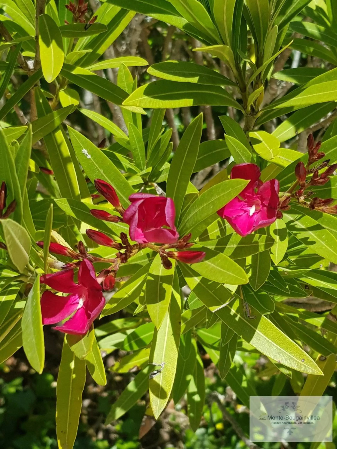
**Does the green lance-shaped leaf at column 165, row 353 stretch wider than 1 centimetre?
[a] No [b] Yes**
b

**How long does the red flower bud at column 59, row 249 measure from end to end?
[a] 2.9 centimetres [b] 1.5 centimetres [c] 5.6 centimetres [d] 0.8 centimetres**
a

**Check whether the width of the magenta flower at column 74, row 301 is under 10 centimetres.
[a] No [b] Yes**
b

**Which would the camera see as farther away: the green lance-shaped leaf at column 165, row 353 or the magenta flower at column 74, row 301?
[a] the magenta flower [b] the green lance-shaped leaf**
b

**Give me the width of the red flower bud at column 59, row 249, please. (Unit: centimeters)**
0.7 centimetres.

**Can the hand, opened 3 centimetres, get around the yellow-green leaf at column 50, row 47?
[a] Yes [b] No**
a

